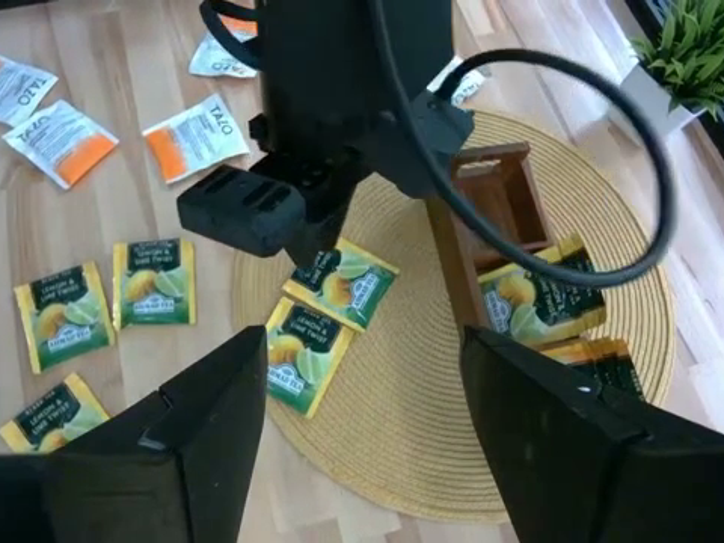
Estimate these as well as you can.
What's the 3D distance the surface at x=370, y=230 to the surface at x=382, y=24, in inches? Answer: 11.0 in.
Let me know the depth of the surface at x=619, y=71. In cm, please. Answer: 52.2 cm.
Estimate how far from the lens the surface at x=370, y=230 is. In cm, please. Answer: 43.2 cm.
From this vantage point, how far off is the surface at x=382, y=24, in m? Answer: 0.155 m.
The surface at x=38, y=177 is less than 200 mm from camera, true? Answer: No.
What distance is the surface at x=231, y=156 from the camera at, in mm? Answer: 438 mm.
